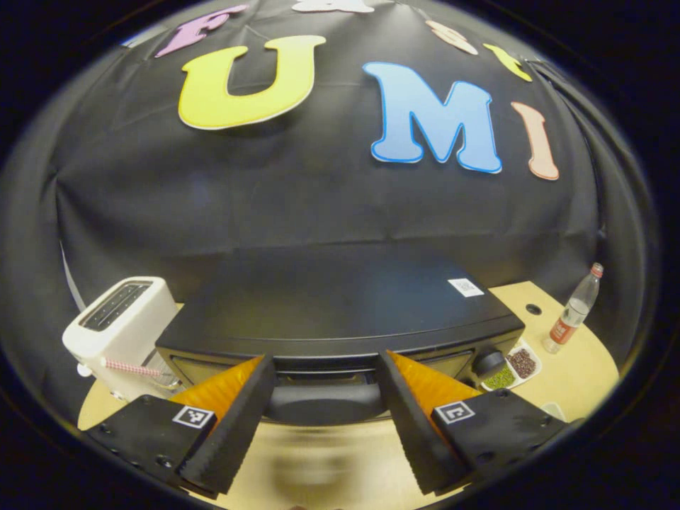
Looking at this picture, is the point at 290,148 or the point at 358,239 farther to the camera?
the point at 358,239

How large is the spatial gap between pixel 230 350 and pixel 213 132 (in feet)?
1.448

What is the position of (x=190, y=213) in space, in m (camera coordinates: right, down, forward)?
(-0.314, -0.103, 0.399)

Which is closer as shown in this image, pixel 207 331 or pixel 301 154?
pixel 207 331

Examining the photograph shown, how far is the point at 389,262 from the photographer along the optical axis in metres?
0.300

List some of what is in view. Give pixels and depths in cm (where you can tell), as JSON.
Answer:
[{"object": "dish", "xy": [511, 366]}, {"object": "white toaster", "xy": [115, 333]}, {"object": "dark door handle", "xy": [322, 402], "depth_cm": 11.1}, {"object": "black electric oven", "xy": [333, 308], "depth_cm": 19.7}]

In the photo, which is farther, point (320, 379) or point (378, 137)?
point (378, 137)

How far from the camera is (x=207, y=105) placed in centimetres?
30.7

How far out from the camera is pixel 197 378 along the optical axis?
5.95 inches

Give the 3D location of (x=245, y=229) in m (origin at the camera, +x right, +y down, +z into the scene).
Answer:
(-0.193, -0.060, 0.434)

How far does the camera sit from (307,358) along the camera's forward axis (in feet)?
0.454

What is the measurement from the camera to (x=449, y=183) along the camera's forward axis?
1.443ft

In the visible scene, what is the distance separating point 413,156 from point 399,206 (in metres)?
0.127

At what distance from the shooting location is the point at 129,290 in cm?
26.2

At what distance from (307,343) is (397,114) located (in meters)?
0.482

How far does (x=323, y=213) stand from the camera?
0.444m

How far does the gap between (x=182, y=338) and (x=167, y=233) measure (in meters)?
0.394

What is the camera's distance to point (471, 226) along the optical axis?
486 millimetres
